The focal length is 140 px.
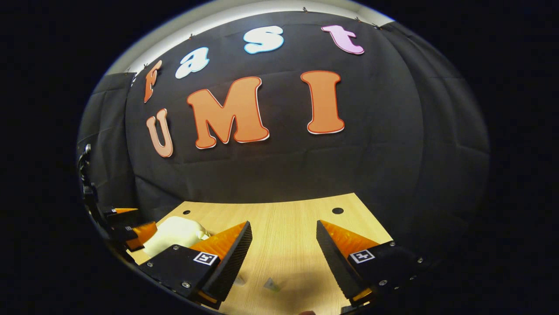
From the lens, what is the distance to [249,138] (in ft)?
1.849

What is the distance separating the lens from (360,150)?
56.5cm

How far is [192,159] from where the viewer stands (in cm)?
62.0

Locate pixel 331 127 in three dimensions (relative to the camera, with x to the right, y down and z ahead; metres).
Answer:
(0.210, -0.160, 0.531)

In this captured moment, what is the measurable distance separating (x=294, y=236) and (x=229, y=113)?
0.593 metres

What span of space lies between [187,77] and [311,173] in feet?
2.626

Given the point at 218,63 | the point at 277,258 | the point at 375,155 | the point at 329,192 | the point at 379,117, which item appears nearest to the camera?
the point at 277,258

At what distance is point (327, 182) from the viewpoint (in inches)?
25.34

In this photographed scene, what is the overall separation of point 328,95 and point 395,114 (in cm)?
36.1

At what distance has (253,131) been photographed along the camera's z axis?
1.809ft

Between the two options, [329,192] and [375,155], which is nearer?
[375,155]

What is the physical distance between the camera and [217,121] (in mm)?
531

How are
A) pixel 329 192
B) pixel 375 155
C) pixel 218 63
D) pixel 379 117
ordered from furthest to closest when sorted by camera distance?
pixel 329 192 > pixel 375 155 > pixel 379 117 > pixel 218 63

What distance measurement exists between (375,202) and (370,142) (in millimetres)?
400

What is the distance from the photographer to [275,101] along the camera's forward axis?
0.496 meters

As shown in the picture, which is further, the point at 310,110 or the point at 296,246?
the point at 310,110

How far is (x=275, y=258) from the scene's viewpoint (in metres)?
0.341

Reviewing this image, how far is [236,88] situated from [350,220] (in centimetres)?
75.4

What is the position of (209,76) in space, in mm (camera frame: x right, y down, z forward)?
(-301, -413, 441)

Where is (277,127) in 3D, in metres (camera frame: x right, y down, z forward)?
(-0.010, -0.152, 0.543)

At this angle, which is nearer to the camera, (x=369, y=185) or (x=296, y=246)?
(x=296, y=246)

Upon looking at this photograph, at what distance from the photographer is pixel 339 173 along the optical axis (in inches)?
24.39

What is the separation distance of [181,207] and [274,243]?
0.638m
